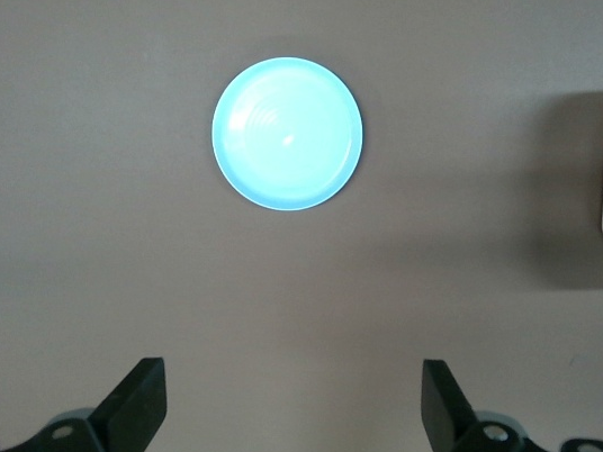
From the camera's point of view, is the spot at x=28, y=344 or the spot at x=468, y=25 farther away?
the spot at x=28, y=344
Measure how far the spot at x=468, y=25 and the spot at x=14, y=50 are from each other.
~22.2 inches
Is the camera more than 12 inches away from the spot at x=498, y=184?
yes
What's the distance between the spot at x=307, y=21 and the spot at x=28, y=344?
~23.0 inches
Tell me the distance between the spot at x=80, y=233 and the spot at x=498, y=184.
~21.9 inches
